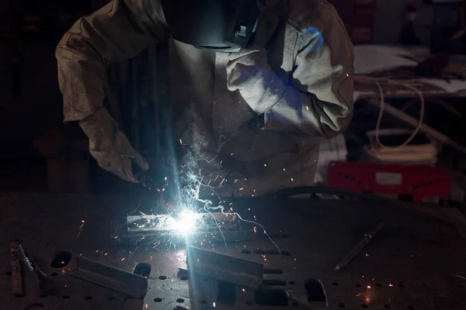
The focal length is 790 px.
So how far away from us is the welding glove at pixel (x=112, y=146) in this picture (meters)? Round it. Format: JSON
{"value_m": 2.3}
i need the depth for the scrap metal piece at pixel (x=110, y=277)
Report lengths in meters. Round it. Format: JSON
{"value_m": 1.9}
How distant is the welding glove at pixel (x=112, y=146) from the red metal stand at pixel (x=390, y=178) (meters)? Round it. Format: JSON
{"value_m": 1.4}
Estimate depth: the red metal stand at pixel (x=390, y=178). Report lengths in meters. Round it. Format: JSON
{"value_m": 3.3}
